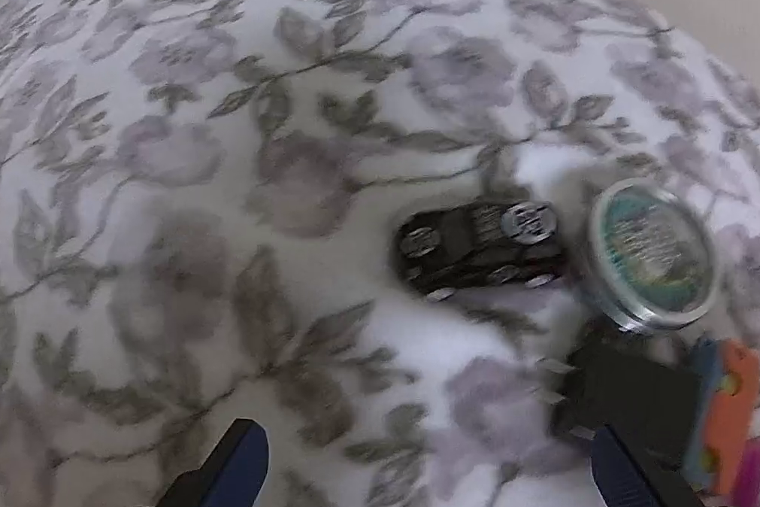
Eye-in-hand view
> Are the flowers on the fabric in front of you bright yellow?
No, the flowers on the fabric are a muted purple-grey.
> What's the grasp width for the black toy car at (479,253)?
Approximately 35 millimetres.
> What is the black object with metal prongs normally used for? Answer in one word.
Power
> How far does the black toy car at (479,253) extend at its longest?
I make the black toy car at (479,253) about 66 millimetres.
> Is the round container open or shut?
The round container is shut.
